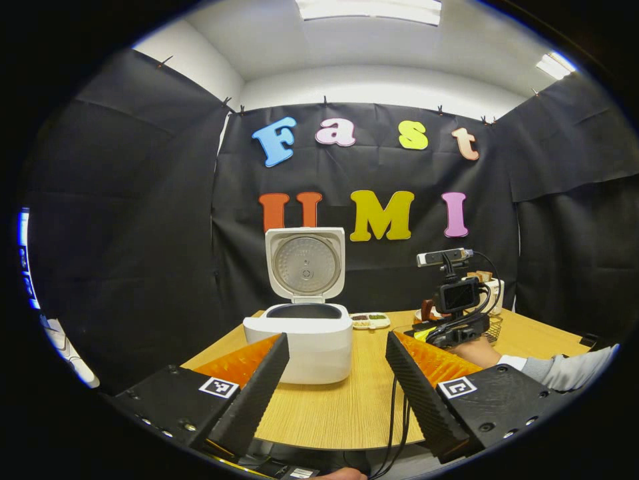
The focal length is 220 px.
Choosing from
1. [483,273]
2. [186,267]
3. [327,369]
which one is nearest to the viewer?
[327,369]

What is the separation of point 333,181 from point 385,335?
801mm

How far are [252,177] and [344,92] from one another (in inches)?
34.64

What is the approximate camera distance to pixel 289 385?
13.75 inches

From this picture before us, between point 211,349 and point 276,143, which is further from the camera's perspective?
point 276,143

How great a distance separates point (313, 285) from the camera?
623mm

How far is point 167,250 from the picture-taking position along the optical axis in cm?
72.1

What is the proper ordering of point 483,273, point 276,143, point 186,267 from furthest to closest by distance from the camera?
point 276,143 → point 186,267 → point 483,273

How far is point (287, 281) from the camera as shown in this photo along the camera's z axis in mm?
622

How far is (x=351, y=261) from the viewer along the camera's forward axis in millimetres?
1015

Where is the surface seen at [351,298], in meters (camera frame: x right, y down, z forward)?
(0.153, 0.330, 1.014)

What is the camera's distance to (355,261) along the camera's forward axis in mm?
1013

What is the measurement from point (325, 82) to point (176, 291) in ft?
5.469

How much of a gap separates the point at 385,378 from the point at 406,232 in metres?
0.798

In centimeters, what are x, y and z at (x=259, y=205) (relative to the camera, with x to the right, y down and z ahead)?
(-30.0, -19.2, 102.1)

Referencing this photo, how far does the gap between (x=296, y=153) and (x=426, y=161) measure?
2.264 ft

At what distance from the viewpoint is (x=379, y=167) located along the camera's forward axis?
98.4 centimetres

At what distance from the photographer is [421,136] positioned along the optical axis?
0.956m

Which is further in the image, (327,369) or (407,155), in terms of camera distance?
(407,155)

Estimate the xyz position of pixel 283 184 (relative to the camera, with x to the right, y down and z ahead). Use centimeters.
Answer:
(-18.3, -31.4, 102.4)

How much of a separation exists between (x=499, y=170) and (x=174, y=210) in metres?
1.687

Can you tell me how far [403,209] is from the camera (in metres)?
0.985

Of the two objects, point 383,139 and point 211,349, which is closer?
point 211,349
